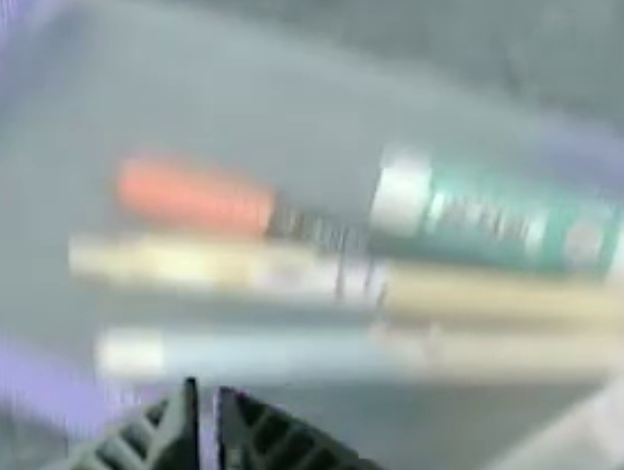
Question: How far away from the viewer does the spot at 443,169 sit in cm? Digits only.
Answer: 28.2

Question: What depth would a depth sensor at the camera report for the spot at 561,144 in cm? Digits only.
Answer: 29.6

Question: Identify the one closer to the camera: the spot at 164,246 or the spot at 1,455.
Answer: spot at 1,455

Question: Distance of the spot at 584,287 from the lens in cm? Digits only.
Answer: 26.0

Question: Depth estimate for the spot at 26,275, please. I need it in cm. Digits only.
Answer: 24.9

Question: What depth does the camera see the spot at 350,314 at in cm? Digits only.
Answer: 25.4

